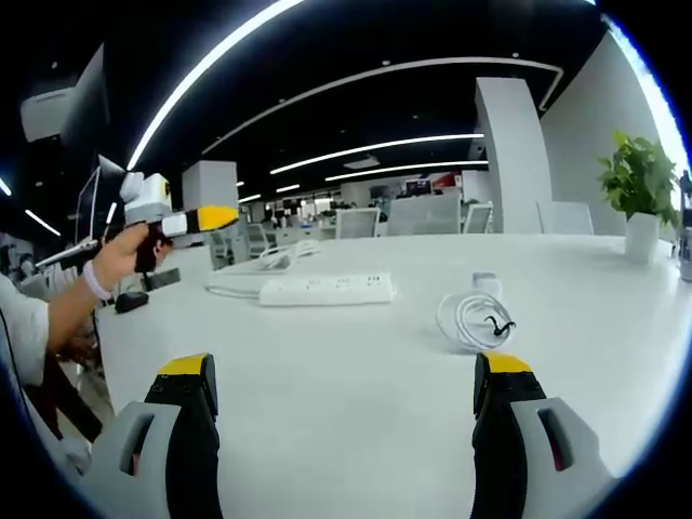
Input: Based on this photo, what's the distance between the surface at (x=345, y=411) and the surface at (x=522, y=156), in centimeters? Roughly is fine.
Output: 309 cm.
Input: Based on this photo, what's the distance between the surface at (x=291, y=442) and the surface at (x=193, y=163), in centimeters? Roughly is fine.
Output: 530 cm.
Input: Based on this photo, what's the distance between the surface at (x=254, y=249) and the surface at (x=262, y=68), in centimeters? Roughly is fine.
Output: 266 cm.
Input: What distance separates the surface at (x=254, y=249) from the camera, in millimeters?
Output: 3451 mm.
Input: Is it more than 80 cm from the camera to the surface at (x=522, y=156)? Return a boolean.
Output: True
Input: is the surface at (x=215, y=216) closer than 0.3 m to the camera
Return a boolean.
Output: True
